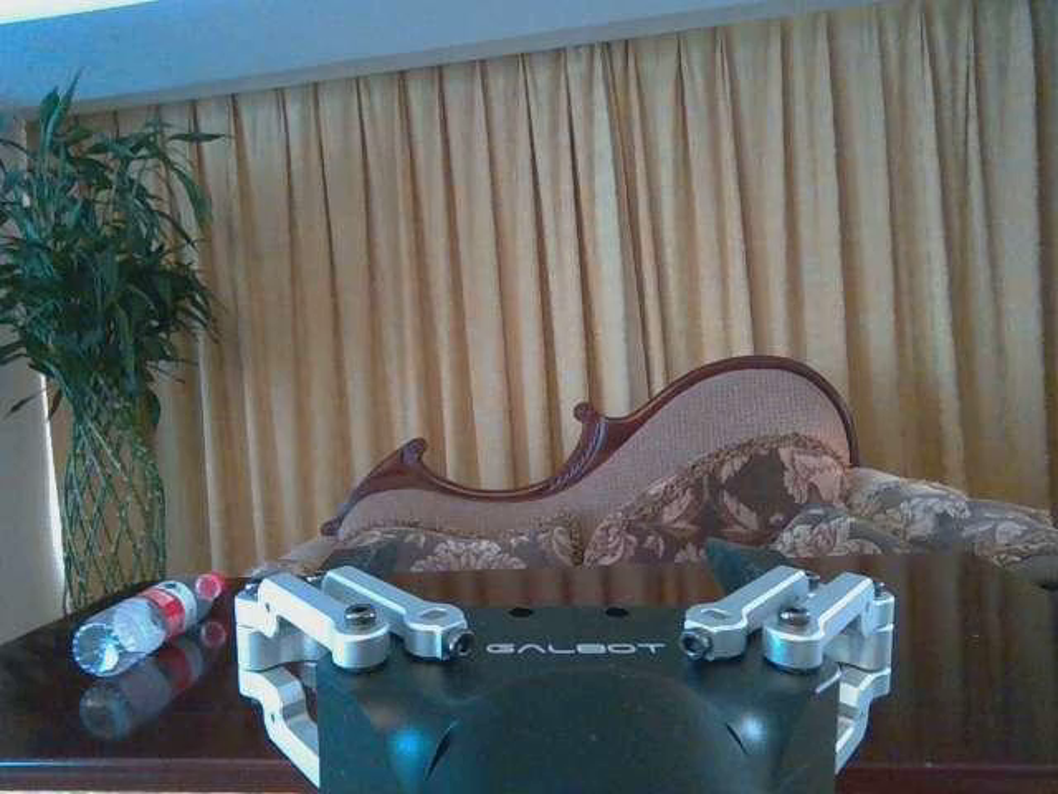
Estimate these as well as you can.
Looking at the table and the bottle, what sits nearer the lens is the table.
Measured across, the bottle comes to 6.2 centimetres.
The distance from the table to the bottle is 79.8 centimetres.
